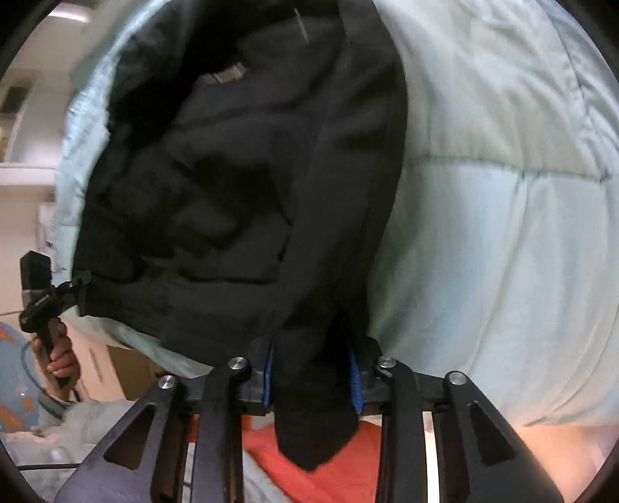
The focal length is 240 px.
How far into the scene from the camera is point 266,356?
87mm

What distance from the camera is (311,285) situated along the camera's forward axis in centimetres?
9.1

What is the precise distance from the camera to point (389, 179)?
0.292 ft

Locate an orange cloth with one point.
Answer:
(337, 472)

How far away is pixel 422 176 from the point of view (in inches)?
4.84

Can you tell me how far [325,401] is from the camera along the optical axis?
0.090m

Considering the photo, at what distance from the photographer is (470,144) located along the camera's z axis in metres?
0.110

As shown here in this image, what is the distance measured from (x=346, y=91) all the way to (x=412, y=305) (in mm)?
120

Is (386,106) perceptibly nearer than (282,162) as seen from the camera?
Yes

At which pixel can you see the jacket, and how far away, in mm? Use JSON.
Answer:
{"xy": [232, 186], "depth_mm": 153}

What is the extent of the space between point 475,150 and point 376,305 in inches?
4.66

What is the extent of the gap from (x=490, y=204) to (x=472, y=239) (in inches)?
1.03

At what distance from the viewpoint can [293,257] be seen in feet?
0.315

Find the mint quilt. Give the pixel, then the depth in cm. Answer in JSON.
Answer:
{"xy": [503, 232], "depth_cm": 10.8}

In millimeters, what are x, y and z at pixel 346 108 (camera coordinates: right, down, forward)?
(15, -62, 84)

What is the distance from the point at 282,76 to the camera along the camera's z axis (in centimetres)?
13.9

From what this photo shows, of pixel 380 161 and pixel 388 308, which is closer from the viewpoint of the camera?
pixel 380 161

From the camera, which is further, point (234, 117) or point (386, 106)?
point (234, 117)

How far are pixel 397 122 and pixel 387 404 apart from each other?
0.361 feet

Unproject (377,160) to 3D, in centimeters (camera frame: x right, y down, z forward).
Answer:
(2.7, -3.9, 8.6)
